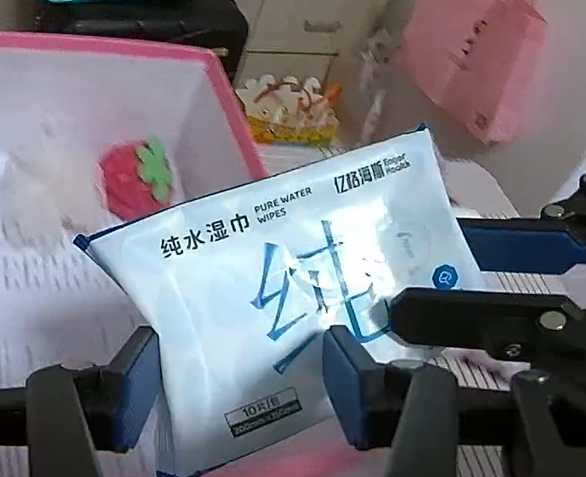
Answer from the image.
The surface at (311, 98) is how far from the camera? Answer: approx. 136.6cm
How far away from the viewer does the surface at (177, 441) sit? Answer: approx. 14.4cm
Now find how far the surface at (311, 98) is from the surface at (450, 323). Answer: approx. 126.0cm
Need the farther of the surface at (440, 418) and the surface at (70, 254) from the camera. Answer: the surface at (70, 254)
